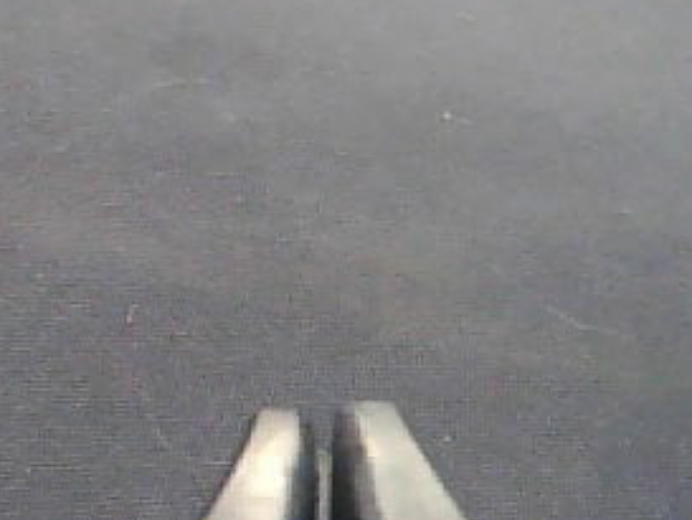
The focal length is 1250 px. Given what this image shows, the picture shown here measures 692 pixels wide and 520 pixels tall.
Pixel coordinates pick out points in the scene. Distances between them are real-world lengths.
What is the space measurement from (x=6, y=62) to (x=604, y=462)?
0.32 m

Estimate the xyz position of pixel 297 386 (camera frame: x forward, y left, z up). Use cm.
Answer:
(46.5, 1.8, -4.7)

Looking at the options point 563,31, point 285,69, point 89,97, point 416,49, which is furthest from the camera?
point 563,31

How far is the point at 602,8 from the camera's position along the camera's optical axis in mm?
793

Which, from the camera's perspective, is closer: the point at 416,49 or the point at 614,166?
the point at 614,166

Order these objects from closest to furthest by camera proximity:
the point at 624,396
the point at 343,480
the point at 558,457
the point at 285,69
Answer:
1. the point at 343,480
2. the point at 558,457
3. the point at 624,396
4. the point at 285,69

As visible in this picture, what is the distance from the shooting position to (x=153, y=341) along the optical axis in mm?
464

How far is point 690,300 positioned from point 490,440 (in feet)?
0.49

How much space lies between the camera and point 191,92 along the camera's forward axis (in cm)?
59.9

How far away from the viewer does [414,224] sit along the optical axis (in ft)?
1.84

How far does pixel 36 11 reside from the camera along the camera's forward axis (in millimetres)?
621

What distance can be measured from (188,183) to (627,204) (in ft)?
0.73

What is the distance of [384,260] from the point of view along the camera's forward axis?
1.761 ft

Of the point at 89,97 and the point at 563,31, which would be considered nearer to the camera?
the point at 89,97

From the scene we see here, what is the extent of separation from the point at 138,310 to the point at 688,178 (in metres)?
0.32

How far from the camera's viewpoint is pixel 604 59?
73.7 cm

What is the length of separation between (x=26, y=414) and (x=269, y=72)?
0.870 ft

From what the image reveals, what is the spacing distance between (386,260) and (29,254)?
15.0 cm

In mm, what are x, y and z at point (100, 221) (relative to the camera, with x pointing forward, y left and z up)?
(508, 100, 16)

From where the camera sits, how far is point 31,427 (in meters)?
0.42

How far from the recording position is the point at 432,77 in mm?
669

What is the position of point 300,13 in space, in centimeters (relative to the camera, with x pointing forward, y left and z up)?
(69.0, 2.5, 13.7)

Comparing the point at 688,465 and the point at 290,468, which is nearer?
the point at 290,468
